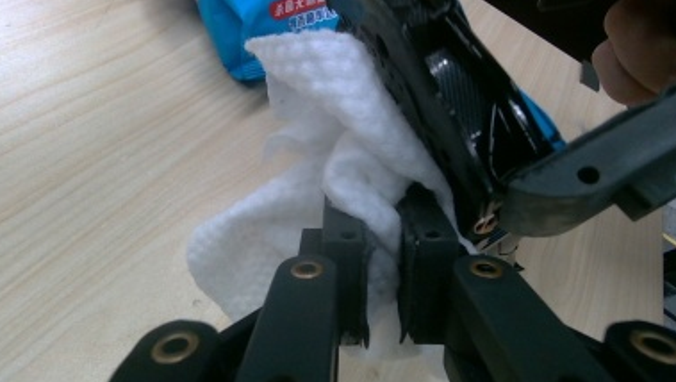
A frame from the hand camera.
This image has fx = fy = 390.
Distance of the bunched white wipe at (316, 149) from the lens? The depth is 104 millimeters.
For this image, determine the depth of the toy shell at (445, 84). Around 76 millimeters.
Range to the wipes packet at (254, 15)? It's roughly 203 millimeters from the lens.
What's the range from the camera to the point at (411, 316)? Approximately 79 millimeters.
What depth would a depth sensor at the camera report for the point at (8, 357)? Roughly 141 millimeters from the viewpoint.
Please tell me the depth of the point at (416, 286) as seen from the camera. It's 76 millimeters away.
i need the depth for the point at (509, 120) About 89 millimeters.
